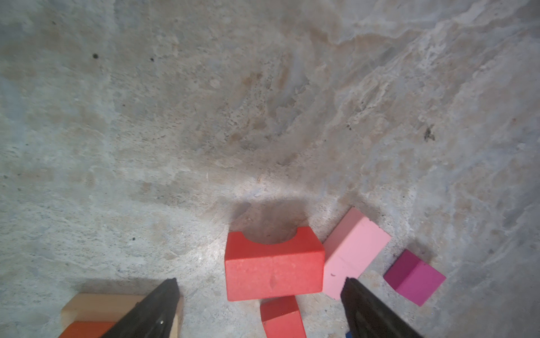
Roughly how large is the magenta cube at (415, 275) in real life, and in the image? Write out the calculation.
Real span ≈ 2.9 cm
Edges: (400, 294), (426, 263)
Apparent span = sqrt((426 - 400)^2 + (294 - 263)^2) = 40 px
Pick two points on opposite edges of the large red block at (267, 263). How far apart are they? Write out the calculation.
Real span ≈ 6.1 cm
Edges: (225, 267), (324, 259)
Apparent span = sqrt((324 - 225)^2 + (267 - 259)^2) = 99 px
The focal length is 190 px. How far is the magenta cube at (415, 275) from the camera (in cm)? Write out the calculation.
Distance = focal length * real span / apparent span = 190 * 2.9 / 40 = 13.8 cm
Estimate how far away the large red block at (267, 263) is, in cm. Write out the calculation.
Distance = focal length * real span / apparent span = 190 * 6.1 / 99 = 11.7 cm
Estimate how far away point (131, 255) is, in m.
0.134
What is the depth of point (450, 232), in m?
0.155
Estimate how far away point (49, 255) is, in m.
0.129
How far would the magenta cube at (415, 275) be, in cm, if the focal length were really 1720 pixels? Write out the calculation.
Distance = focal length * real span / apparent span = 1720 * 2.9 / 40 = 124.7 cm
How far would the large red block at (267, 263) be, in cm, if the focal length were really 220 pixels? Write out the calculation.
Distance = focal length * real span / apparent span = 220 * 6.1 / 99 = 13.6 cm
